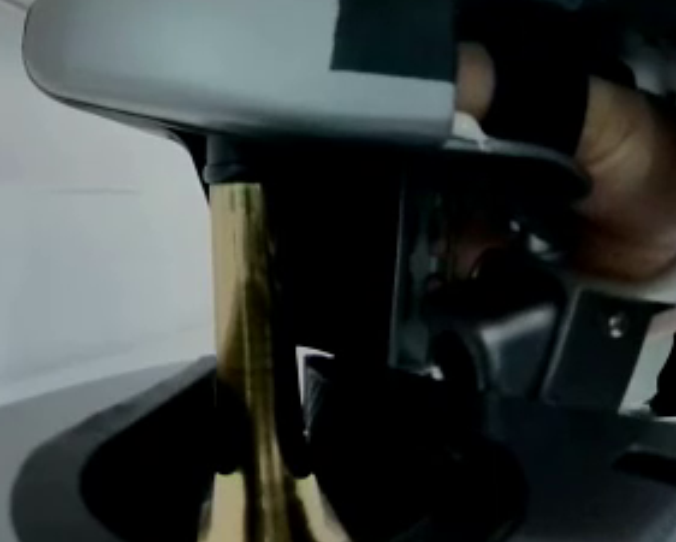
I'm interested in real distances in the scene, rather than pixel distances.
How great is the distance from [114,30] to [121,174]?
1.298ft

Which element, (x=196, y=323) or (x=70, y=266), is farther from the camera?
(x=196, y=323)

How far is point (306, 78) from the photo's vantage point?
0.057 metres

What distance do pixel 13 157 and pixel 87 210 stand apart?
0.103 metres

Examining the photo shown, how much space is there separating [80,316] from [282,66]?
1.365 ft

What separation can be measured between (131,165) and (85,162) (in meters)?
0.061

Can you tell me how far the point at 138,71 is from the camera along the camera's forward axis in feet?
0.181

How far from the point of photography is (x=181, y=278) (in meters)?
0.470

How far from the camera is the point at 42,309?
31.3cm

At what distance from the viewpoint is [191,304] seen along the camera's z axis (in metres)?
0.487

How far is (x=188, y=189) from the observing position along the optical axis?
18.32 inches

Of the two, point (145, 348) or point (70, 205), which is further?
point (145, 348)

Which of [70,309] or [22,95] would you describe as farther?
[70,309]

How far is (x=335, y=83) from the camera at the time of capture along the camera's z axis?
57 millimetres

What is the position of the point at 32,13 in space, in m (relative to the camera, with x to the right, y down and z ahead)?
(-0.069, -0.056, 0.050)

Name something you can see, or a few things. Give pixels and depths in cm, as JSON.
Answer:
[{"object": "thin brass stem", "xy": [251, 352], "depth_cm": 9.3}]

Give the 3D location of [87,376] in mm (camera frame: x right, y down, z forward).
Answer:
(-278, 138, 364)

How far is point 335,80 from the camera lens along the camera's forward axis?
0.188 ft
